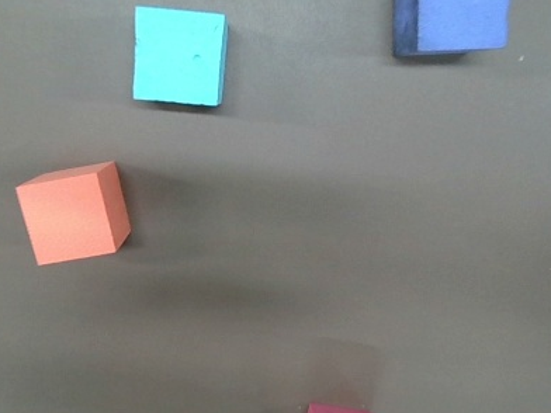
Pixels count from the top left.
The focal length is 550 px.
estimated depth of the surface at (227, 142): 43.5cm
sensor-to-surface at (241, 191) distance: 44.5cm
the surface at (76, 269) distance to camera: 45.0cm
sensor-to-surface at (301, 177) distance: 44.6cm
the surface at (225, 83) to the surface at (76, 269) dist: 19.9cm
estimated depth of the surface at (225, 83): 42.3cm
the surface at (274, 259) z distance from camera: 46.1cm
